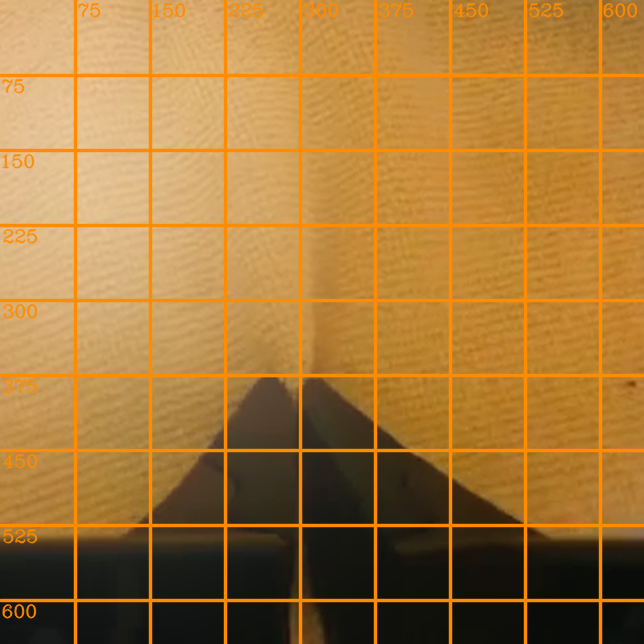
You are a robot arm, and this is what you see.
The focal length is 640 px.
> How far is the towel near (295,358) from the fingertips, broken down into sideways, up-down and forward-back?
0.1 cm to the left, 0.5 cm up and 0.6 cm forward.
